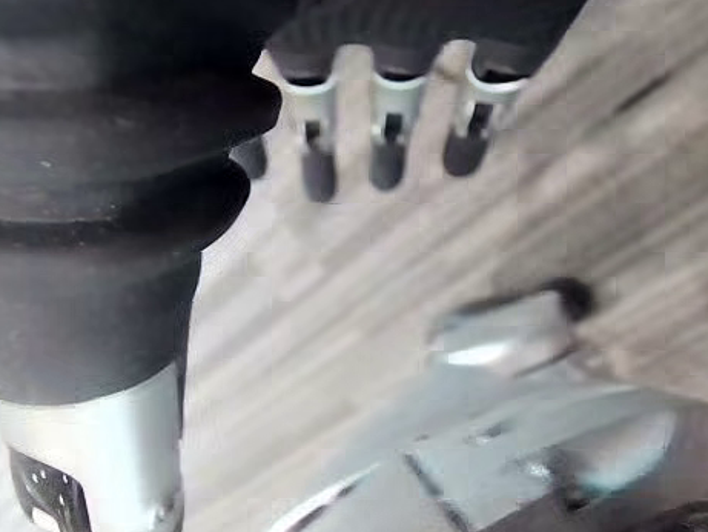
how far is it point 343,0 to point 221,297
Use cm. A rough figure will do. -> Approximately 67 centimetres.
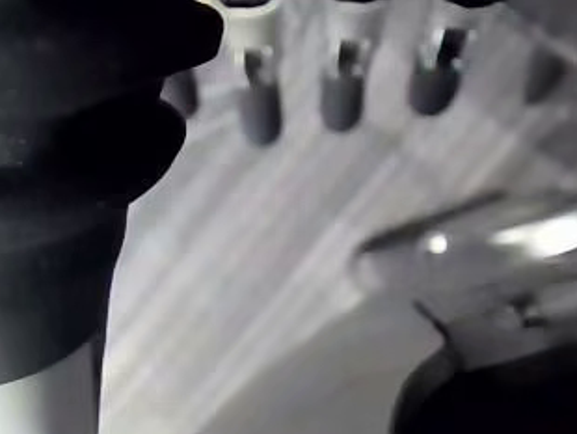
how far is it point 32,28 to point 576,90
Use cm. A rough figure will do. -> Approximately 59 centimetres.
